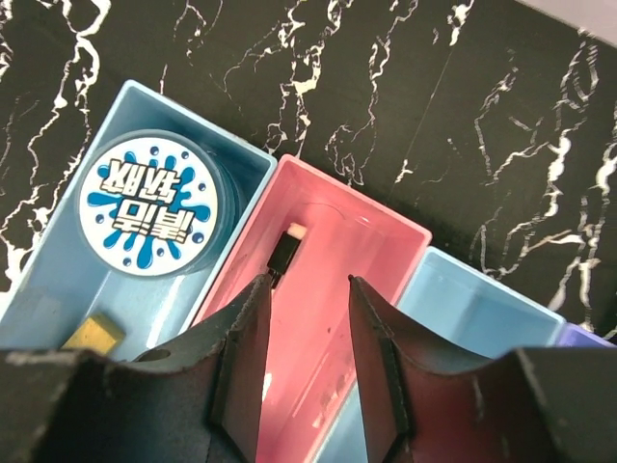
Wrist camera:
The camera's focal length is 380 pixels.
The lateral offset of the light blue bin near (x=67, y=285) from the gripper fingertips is 12.5 cm to the left.
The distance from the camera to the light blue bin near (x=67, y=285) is 19.4 cm.
